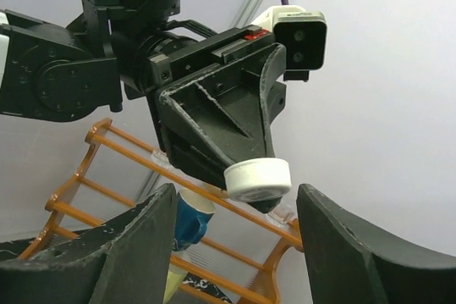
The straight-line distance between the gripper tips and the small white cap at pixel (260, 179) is 14 millimetres.
